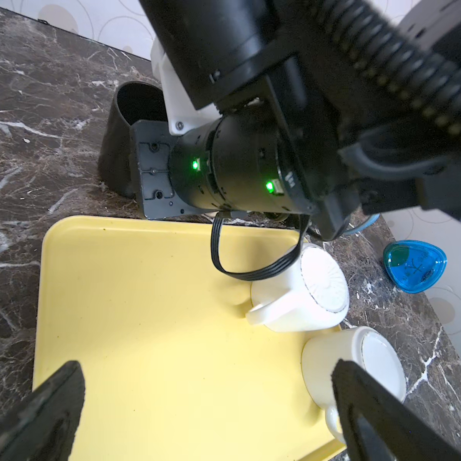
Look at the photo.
Want the white mug @ (357, 344) farther from the image centre? Push it from which side, left or right?
Answer:
left
If I slice the image with a vertical cut through the gripper, which piece, right or left, would not contain the white mug @ (357, 344)?
Answer:
left
If you pan a magnifier downward starting at the photo's top edge, which of the white mug @ (357, 344) or the black mug @ (114, 170) does it pass over first?
Answer:
the black mug
Is it true that the black mug @ (114, 170) is anywhere but the left half of the image?
Answer:
no
